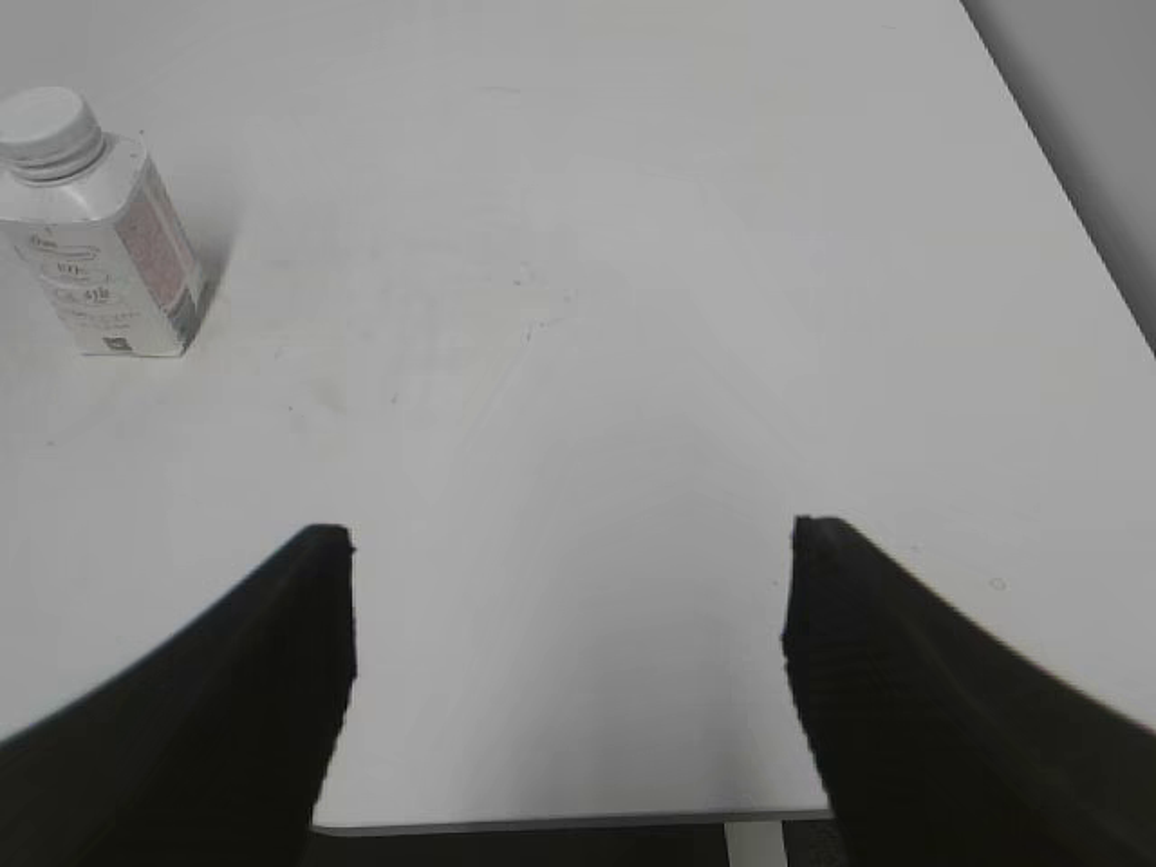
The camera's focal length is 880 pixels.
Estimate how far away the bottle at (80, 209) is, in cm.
39.0
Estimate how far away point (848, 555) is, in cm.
10.4
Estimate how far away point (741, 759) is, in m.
0.33
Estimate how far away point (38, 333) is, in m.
0.45
